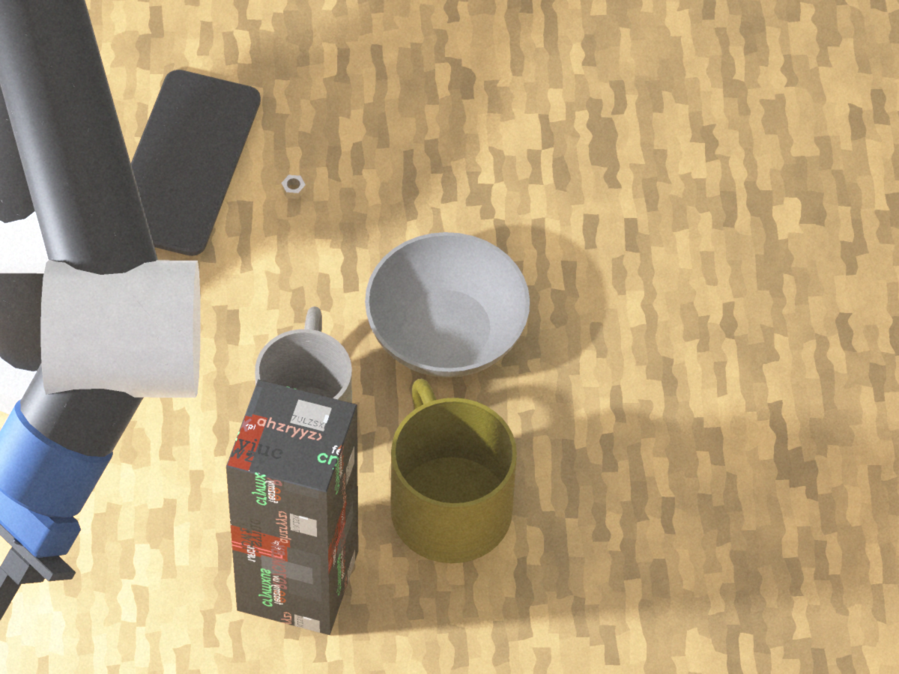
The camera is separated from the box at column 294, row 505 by 2.24 meters.
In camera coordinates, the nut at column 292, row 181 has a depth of 2.58 meters.
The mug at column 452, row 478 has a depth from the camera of 2.45 meters.
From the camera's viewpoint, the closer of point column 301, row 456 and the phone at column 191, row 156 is point column 301, row 456.
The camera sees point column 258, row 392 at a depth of 2.24 meters.
